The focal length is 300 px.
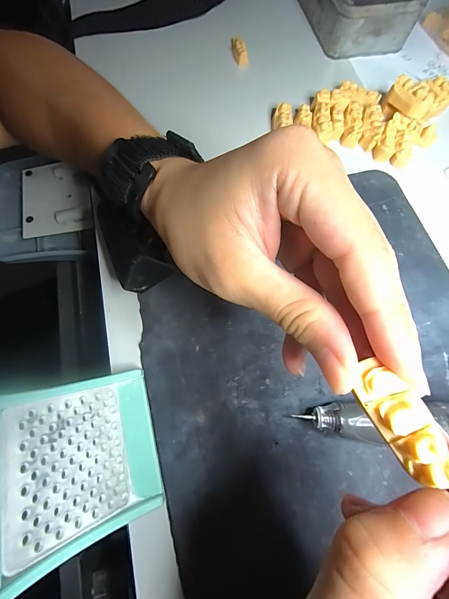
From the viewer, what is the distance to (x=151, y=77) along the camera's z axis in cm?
36.4

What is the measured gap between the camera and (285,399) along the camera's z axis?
209 mm

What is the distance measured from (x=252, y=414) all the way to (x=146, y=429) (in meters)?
0.066

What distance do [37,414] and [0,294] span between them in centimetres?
38.6

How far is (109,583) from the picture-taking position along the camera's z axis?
0.281 meters

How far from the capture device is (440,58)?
0.984 feet

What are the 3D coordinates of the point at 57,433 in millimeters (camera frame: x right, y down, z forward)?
(-86, 66, 166)

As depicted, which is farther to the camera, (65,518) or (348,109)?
(348,109)

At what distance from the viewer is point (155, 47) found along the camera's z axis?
317 millimetres

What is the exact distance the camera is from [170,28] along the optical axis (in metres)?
0.298

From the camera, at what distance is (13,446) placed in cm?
15.0

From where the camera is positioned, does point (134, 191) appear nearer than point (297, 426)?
Yes

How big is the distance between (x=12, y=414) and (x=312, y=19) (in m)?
0.450

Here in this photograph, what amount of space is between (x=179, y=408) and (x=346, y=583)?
0.131 meters

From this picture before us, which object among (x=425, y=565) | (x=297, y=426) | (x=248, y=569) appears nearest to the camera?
(x=425, y=565)

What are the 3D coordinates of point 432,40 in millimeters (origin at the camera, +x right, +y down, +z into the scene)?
(235, -294, 306)

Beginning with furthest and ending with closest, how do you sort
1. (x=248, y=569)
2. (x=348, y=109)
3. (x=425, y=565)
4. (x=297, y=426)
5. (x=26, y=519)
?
(x=348, y=109) > (x=297, y=426) > (x=248, y=569) > (x=26, y=519) > (x=425, y=565)

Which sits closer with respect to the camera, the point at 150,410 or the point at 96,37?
the point at 150,410

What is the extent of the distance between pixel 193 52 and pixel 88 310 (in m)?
0.337

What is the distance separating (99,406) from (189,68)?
1.327 ft

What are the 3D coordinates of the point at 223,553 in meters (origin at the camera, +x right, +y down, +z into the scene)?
(-0.001, 0.130, 0.180)

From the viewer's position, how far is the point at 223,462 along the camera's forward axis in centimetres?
19.9

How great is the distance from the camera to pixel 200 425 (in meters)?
0.203
